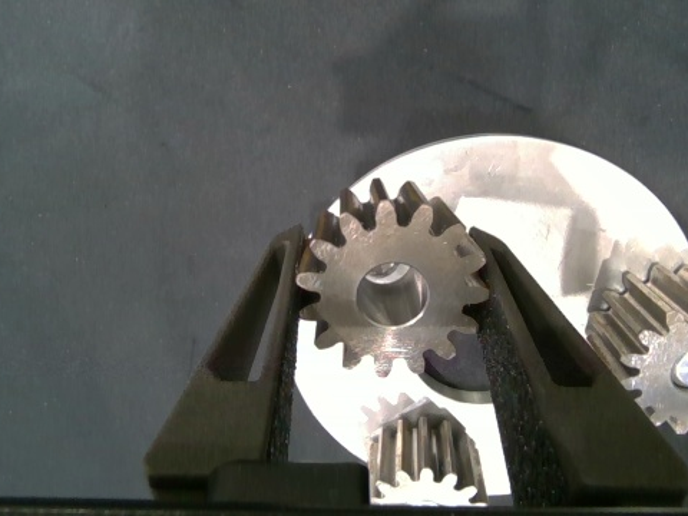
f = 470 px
- How far apart, point to point, are the white disc at (533, 187) and the silvery toothed metal gear at (392, 291)?
- 5.9cm
- Depth reading at the silvery toothed metal gear at (392, 291)?
- 11.4cm
- What is the true 3D distance from the spot at (473, 295) to the spot at (392, 490)?
- 8.3cm
- Could you estimate how far the spot at (473, 295) is from the camera?
- 10.3cm
